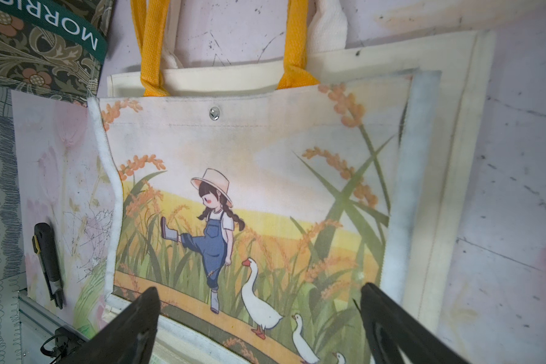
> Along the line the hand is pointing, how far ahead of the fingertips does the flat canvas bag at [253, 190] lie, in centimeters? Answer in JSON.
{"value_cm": 10.3}
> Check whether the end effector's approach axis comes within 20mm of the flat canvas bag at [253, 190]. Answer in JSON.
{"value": true}
